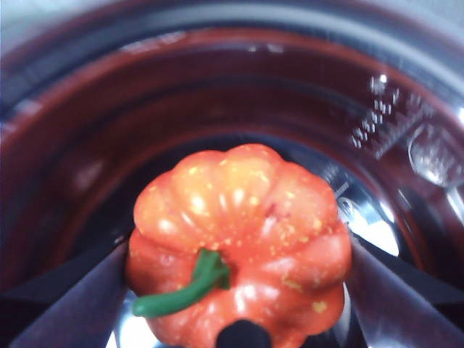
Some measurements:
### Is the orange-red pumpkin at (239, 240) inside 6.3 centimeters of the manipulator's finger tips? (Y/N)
Y

